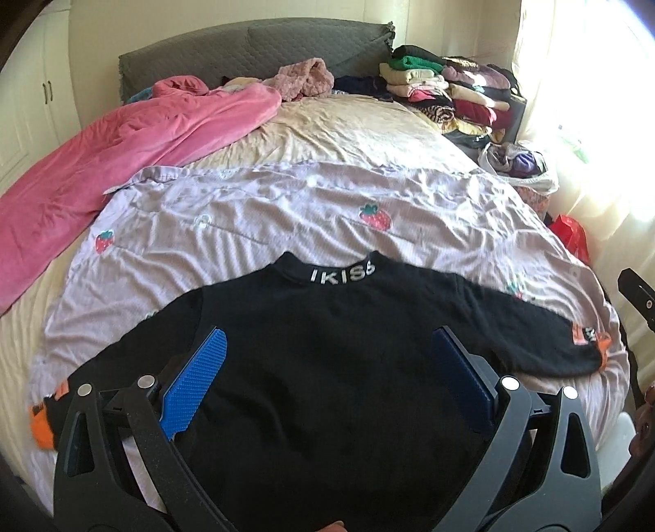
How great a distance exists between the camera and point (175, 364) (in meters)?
0.078

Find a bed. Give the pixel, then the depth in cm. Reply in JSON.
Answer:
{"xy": [336, 123], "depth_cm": 90.5}

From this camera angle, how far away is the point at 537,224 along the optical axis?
1.626 feet

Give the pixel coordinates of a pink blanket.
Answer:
(123, 143)

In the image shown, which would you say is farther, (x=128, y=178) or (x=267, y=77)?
(x=267, y=77)

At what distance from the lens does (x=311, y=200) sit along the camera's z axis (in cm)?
46.5

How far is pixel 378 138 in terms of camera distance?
32.04 inches

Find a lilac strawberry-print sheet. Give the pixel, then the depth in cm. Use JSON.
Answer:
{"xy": [287, 213], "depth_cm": 42.1}

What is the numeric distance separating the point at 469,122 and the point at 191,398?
1873 mm

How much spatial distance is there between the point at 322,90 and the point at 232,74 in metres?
0.721

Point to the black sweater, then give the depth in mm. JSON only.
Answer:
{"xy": [328, 348], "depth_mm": 276}

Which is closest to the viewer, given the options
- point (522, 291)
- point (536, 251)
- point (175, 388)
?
point (175, 388)

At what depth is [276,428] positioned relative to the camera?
0.692 ft

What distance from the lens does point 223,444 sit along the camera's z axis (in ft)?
0.618

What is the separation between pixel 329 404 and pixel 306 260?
0.211 meters

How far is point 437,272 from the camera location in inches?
13.96

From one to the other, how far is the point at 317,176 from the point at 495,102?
5.412 feet

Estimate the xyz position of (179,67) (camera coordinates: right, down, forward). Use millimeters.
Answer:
(-1095, -1433, 1211)

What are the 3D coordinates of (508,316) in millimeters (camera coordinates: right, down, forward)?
(278, 86, 307)

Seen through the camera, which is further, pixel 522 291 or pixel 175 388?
pixel 522 291

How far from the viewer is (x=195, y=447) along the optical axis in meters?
0.176
